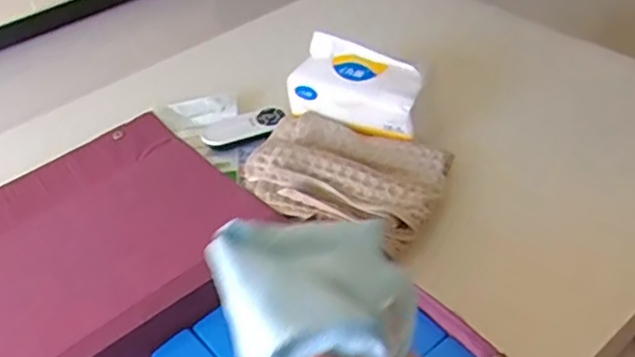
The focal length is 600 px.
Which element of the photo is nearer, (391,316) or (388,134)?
(391,316)

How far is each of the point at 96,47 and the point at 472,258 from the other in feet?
6.079

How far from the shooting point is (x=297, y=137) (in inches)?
28.93

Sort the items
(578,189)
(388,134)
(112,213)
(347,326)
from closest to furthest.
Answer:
(347,326) → (112,213) → (388,134) → (578,189)

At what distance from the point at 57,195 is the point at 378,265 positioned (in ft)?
1.622

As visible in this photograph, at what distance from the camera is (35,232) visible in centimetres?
64.5

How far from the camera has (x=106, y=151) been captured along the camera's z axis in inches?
30.34

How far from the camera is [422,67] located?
84.8 cm

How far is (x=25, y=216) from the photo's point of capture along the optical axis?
67.7 cm

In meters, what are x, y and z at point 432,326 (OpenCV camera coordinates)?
(0.093, 0.119, 0.483)

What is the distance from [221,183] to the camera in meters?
0.704

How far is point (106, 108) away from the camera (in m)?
1.092

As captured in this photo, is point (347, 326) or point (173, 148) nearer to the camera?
point (347, 326)

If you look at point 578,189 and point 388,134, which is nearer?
point 388,134

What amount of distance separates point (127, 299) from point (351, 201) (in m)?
0.245

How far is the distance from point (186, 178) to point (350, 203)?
21.1 cm

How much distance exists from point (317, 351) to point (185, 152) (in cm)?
49.7

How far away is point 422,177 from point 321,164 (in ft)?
0.369

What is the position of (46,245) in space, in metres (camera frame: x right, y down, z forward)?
(-0.281, 0.070, 0.620)

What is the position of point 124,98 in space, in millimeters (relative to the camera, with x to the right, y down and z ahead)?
(-357, -148, 1105)

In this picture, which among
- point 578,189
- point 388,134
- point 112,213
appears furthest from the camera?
point 578,189

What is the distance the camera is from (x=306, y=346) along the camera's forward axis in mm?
303

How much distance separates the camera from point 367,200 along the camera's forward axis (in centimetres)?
63.2
